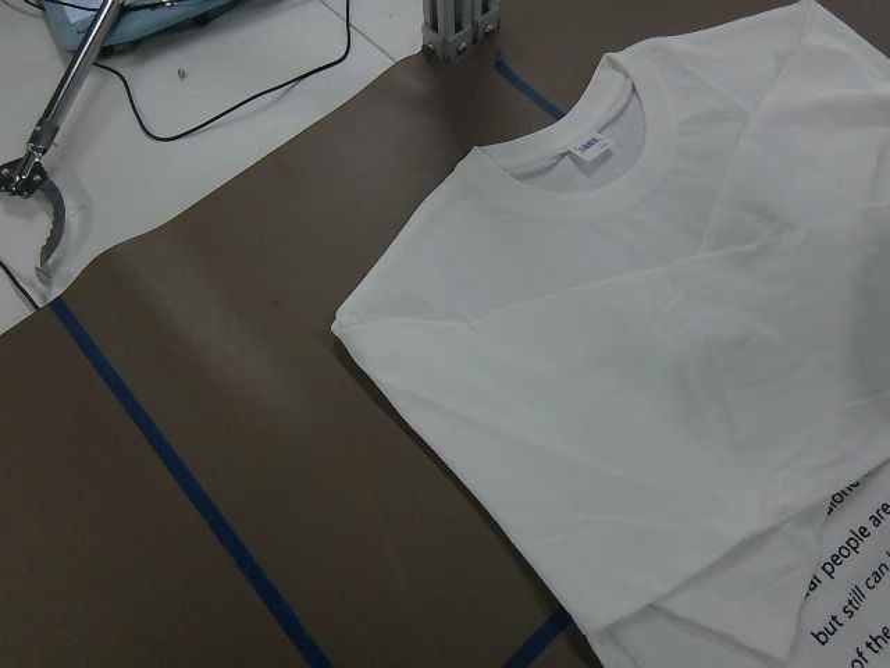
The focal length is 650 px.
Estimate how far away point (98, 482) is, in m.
0.419
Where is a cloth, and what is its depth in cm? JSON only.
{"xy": [626, 320], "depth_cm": 45.5}
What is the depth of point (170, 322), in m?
0.465
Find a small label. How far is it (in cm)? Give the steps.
Position in the image: (598, 145)
Edges: (578, 155), (607, 138)
Apparent size = sqrt((607 - 578)**2 + (155 - 138)**2) = 34 px
Actual size ~ 2.9 cm
Depth = focal length * actual size / apparent size = 650 * 2.9 / 34 = 55.4 cm
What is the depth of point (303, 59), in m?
0.718
